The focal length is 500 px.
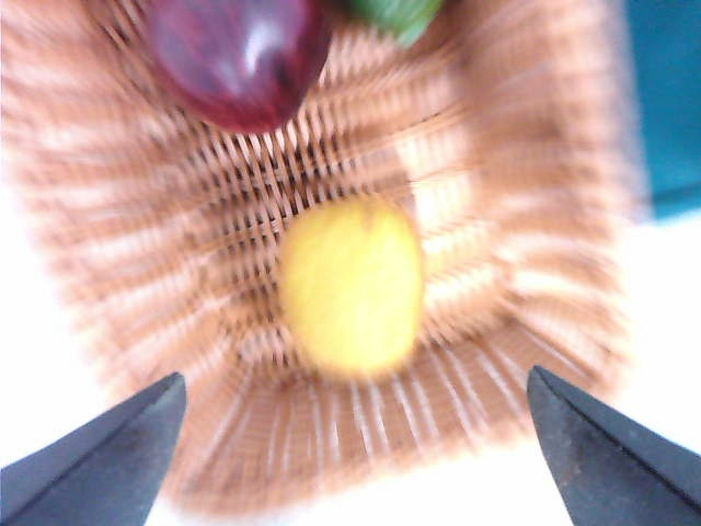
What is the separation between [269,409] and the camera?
0.228 m

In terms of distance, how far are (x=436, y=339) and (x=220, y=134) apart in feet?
0.442

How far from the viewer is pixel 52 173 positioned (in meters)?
0.177

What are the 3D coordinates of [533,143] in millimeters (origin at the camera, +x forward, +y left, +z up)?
(173, -61, 42)

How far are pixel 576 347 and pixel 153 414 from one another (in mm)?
148

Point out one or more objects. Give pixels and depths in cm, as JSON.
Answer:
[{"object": "yellowish fruit", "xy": [351, 286], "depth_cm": 17.8}, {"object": "basket", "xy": [515, 220], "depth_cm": 20.0}]

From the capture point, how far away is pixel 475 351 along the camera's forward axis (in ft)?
0.733

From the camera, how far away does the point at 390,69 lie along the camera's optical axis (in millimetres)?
208

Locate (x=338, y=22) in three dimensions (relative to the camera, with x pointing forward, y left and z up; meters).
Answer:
(0.204, 0.008, 0.098)

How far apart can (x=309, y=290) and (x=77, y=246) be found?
85mm

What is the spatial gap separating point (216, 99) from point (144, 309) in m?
0.089

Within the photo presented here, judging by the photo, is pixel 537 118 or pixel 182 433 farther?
pixel 182 433

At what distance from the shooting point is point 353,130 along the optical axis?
0.703 ft

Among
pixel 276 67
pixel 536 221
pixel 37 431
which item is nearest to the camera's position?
pixel 276 67

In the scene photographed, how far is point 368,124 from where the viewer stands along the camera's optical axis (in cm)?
21.3

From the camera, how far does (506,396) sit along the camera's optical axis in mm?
195

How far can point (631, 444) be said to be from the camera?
8.5 cm
